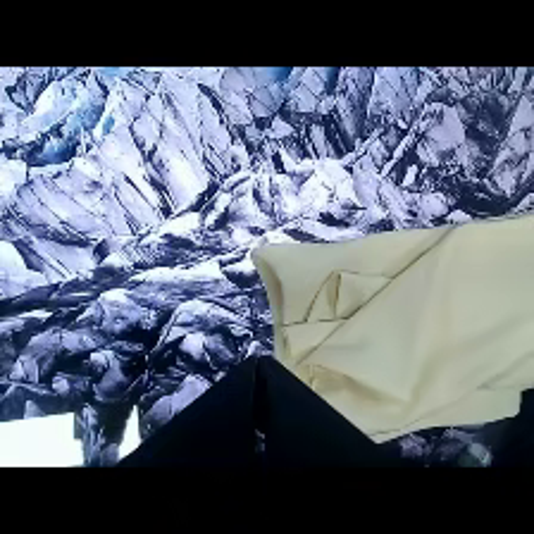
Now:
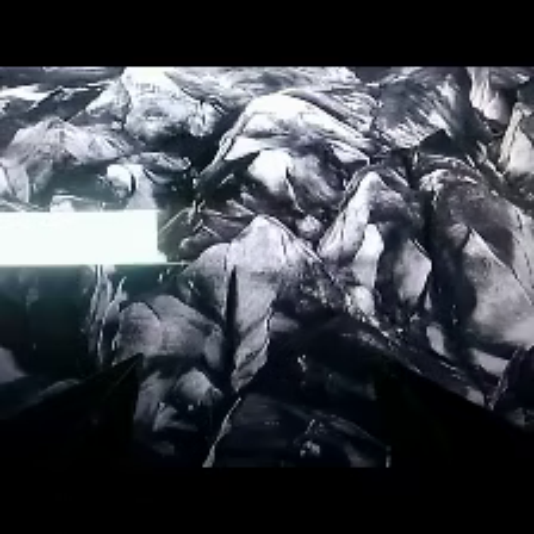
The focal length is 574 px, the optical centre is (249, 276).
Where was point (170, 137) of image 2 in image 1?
[130, 331]
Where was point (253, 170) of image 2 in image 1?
[183, 346]
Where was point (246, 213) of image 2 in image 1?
[181, 374]
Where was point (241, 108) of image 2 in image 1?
[172, 310]
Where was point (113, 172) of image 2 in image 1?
[94, 357]
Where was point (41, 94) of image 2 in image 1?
[47, 313]
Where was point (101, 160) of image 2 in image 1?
[86, 350]
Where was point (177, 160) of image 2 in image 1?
[135, 345]
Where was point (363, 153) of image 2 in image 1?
[248, 330]
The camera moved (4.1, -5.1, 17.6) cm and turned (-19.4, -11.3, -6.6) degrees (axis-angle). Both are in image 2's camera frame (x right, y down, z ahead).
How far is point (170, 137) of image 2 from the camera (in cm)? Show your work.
Same point in image 1: (130, 331)
Lens distortion: small
Corrected for the turn = (130, 331) rotated by (19.4, 11.3, 6.6) degrees = (250, 127)
Shift in x = 250 - 170 = 80 px
Pixels from centre = 250 - 249 = 1 px
Depth = (focal length · move right - pixels from centre · move ahead) / shift = (574 · 4.1 - 1 · 17.6) / 80 = (2353.4 - 17.6) / 80 = 2335.8 / 80 = 29.2 cm
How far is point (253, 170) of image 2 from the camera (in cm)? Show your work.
Same point in image 1: (183, 346)
Lens distortion: small
Corrected for the turn = (183, 346) rotated by (19.4, 11.3, 6.6) degrees = (301, 148)
Shift in x = 301 - 253 = 48 px
Pixels from centre = 301 - 249 = 52 px
Depth = (focal length · move right - pixels from centre · move ahead) / shift = (574 · 4.1 - 52 · 17.6) / 48 = (2353.4 - 915.2) / 48 = 1438.2 / 48 = 30.0 cm
